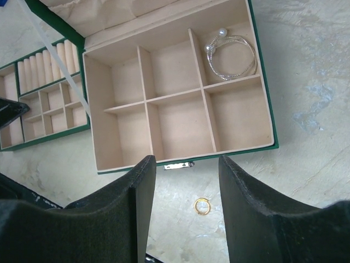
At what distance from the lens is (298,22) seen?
28.2 cm

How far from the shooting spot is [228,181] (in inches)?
4.26

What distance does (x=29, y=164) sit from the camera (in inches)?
17.94

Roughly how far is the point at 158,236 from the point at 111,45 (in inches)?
10.76

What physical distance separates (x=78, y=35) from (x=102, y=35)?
0.110 ft

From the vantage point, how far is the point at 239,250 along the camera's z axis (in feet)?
0.282

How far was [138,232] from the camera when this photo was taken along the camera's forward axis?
0.096 metres

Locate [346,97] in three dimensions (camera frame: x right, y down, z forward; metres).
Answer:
(0.196, -0.038, 0.258)

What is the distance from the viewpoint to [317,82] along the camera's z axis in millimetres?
271

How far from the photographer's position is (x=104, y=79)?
1.184ft

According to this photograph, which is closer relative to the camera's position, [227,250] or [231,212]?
[231,212]

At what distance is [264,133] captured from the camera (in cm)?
28.7

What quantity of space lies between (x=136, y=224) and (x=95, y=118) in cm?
25.8

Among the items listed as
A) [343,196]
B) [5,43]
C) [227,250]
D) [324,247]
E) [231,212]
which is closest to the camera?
[324,247]

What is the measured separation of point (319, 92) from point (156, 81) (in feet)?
0.705

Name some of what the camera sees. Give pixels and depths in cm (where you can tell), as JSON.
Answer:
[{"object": "silver bracelet", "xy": [229, 57]}, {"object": "table", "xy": [335, 66], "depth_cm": 26.3}, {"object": "gold ring", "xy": [202, 206]}]

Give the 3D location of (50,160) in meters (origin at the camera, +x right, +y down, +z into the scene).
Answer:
(-0.222, 0.052, 0.435)

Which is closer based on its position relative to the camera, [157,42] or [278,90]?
[278,90]
